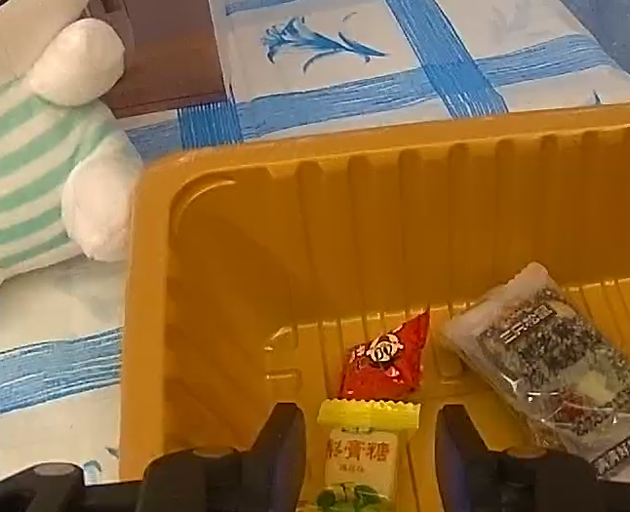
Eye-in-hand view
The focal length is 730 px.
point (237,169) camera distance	22.3 cm
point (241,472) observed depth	10.5 cm
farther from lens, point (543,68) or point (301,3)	Point (301,3)
